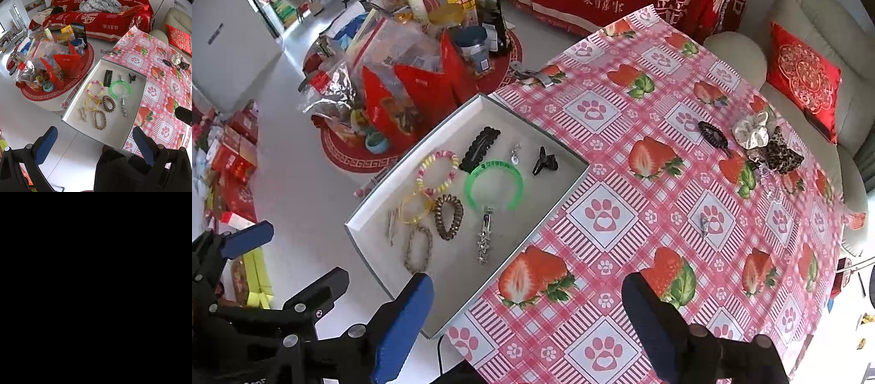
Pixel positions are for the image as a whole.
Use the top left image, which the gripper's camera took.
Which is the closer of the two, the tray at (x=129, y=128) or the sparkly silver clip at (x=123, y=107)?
the tray
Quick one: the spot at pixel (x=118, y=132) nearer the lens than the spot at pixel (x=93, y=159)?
yes
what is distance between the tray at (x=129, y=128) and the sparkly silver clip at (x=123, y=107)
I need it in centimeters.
7.6 cm
